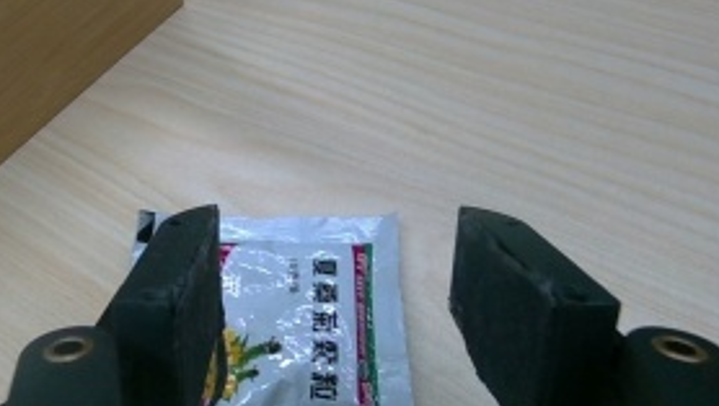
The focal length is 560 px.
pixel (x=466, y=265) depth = 3.8in
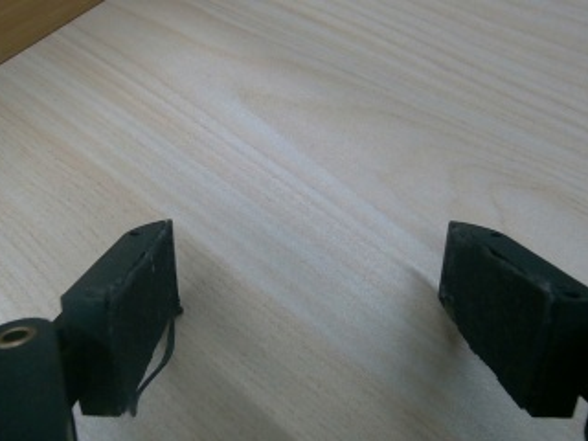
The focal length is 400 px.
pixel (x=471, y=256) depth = 3.2in
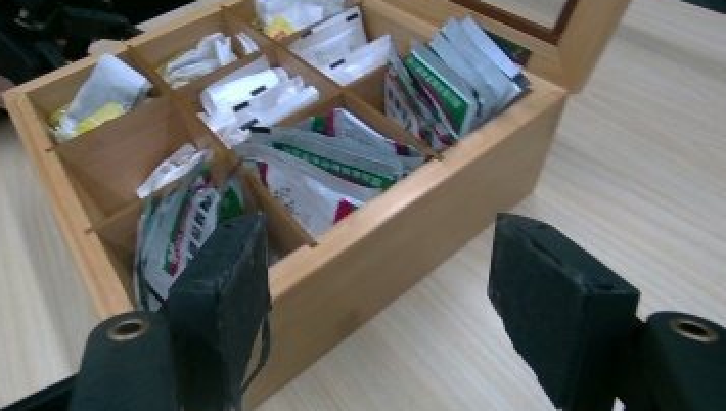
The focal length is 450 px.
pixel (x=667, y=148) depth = 11.9in
